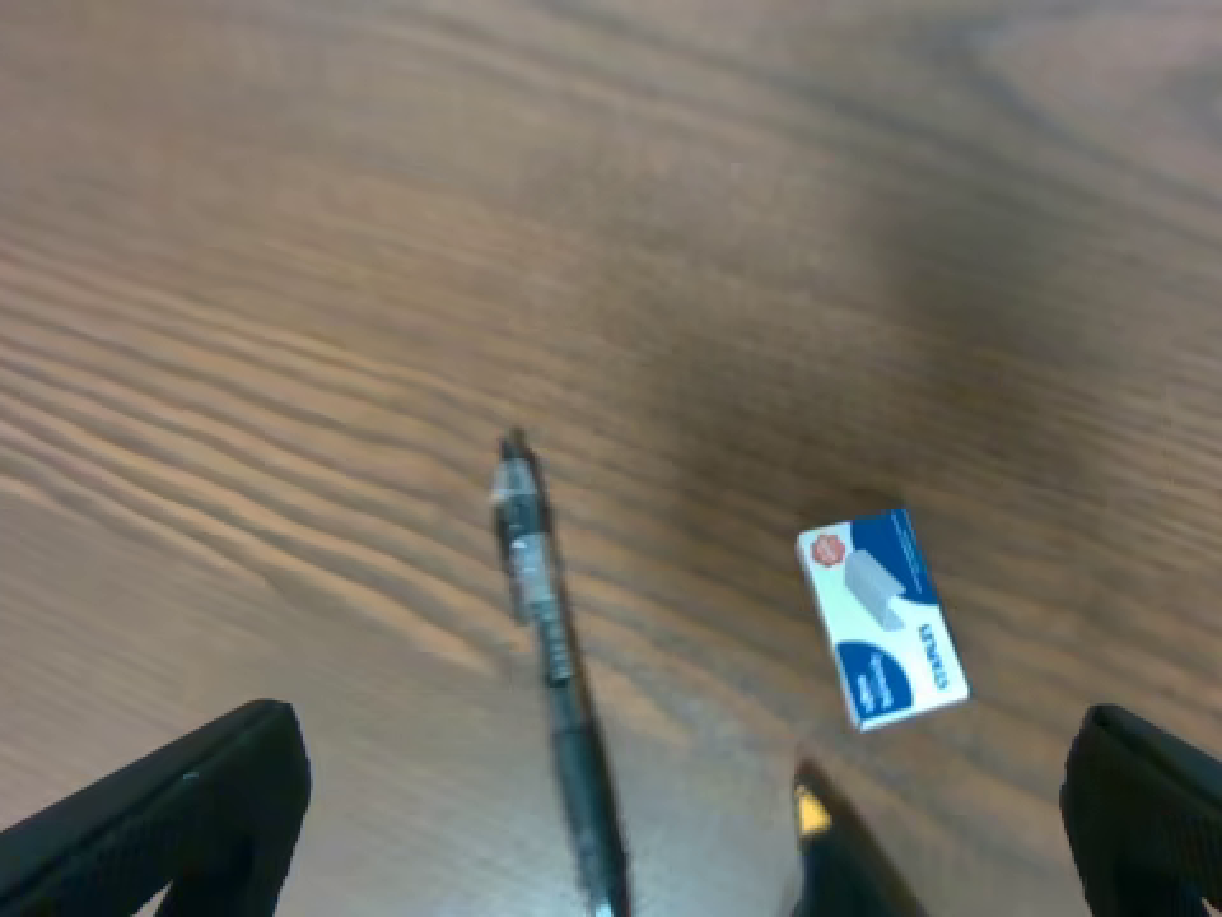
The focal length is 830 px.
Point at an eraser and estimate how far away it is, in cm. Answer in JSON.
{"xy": [861, 559], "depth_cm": 22.1}
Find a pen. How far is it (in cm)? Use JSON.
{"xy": [515, 487], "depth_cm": 24.4}
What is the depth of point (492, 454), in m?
0.256
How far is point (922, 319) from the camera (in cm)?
25.7
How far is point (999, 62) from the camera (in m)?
0.282
